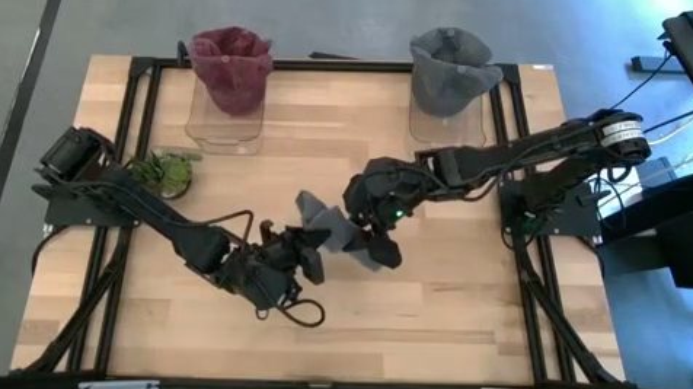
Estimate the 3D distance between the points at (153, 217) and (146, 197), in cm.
3.2
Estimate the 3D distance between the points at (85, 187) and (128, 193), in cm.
5.9
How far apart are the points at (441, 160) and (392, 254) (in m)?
0.17
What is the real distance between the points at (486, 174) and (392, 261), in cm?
20.7
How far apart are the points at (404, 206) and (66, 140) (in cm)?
53.4
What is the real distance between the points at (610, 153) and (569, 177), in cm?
16.0
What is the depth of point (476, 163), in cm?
71.5
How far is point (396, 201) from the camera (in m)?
0.78
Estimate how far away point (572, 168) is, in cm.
80.2
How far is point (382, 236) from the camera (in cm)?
77.0
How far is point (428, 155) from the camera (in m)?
0.76
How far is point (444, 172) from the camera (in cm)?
72.8
